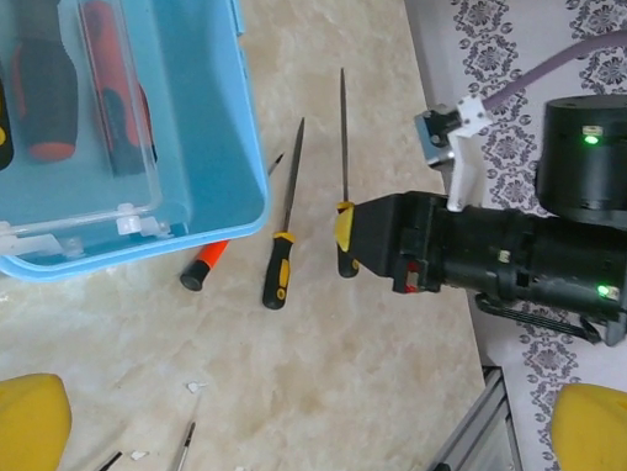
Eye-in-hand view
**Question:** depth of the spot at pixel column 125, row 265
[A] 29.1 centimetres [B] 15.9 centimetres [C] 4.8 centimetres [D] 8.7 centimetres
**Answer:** A

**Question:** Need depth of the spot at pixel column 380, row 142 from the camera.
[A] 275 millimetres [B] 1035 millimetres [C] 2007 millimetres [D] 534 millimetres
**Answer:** D

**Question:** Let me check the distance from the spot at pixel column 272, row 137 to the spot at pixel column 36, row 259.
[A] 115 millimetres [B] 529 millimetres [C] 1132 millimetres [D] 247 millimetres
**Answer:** D

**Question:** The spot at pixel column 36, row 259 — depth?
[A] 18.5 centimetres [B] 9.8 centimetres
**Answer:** A

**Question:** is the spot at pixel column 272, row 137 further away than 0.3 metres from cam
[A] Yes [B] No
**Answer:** A

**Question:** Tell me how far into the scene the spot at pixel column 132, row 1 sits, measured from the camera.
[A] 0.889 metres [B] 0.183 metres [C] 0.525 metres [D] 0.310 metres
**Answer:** D

